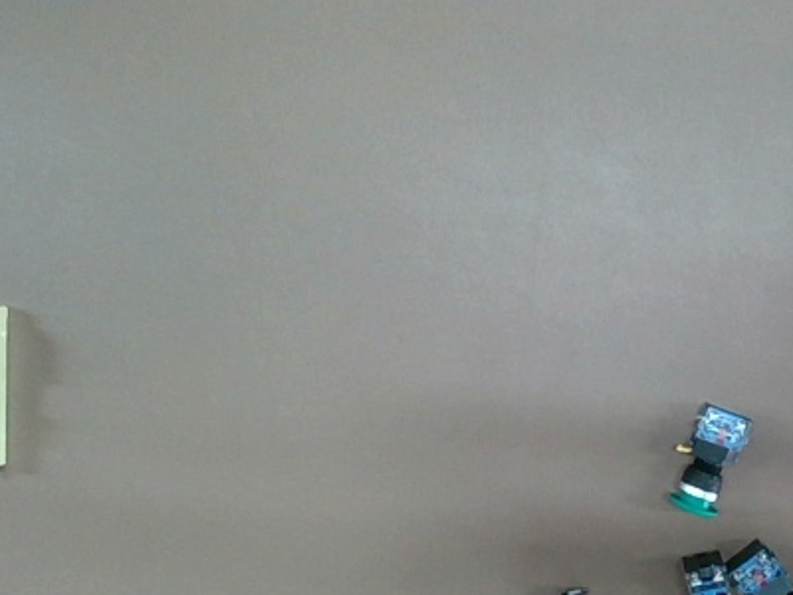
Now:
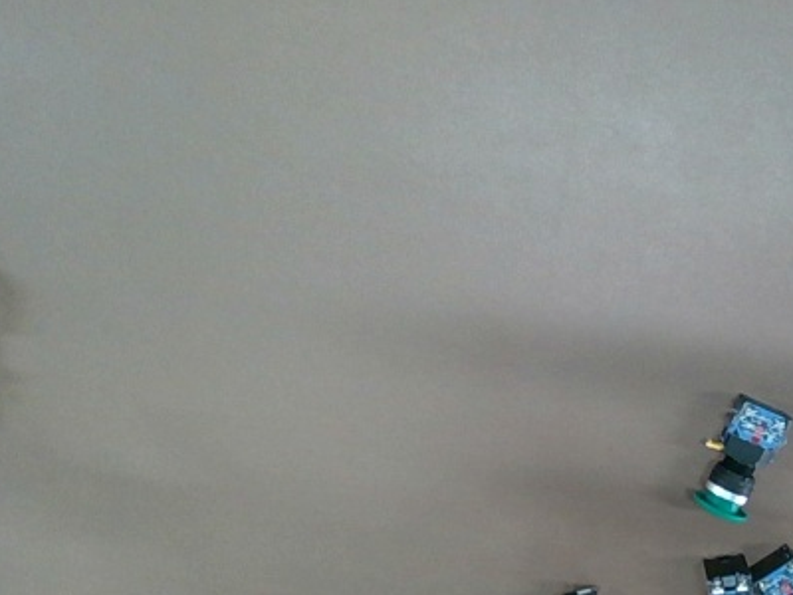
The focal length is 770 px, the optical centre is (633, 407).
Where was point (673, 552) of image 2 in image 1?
[653, 551]
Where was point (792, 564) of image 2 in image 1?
[762, 554]
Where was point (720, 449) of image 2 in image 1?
[690, 452]
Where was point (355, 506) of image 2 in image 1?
[362, 525]
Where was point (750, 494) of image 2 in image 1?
[719, 492]
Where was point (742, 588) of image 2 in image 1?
[718, 578]
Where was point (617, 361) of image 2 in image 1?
[593, 379]
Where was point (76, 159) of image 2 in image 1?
[108, 227]
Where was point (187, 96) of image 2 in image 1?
[205, 167]
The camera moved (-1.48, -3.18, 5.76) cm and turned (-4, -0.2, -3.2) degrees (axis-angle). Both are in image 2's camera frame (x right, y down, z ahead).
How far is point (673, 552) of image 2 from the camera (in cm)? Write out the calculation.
Same point in image 1: (653, 551)
Lens distortion: small
Corrected for the turn = (653, 551) rotated by (4, 0.2, 3.2) degrees = (649, 497)
Shift in y = 497 - 552 = -55 px
Pixels from centre = 497 - 407 = 90 px
Depth = (focal length * move down - pixels from centre * move ahead) / shift = (770 * (-3.18) - 90 * 5.76) / (-55) = (-2448.6 - 518.4) / (-55) = -2967 / (-55) = 53.9 cm
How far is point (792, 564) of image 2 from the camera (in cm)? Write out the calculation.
Same point in image 1: (762, 554)
Lens distortion: small
Corrected for the turn = (762, 554) rotated by (4, 0.2, 3.2) degrees = (756, 506)
Shift in y = 506 - 564 = -58 px
Pixels from centre = 506 - 407 = 99 px
Depth = (focal length * move down - pixels from centre * move ahead) / shift = (770 * (-3.18) - 99 * 5.76) / (-58) = (-2448.6 - 570.24) / (-58) = -3018.84 / (-58) = 52.0 cm
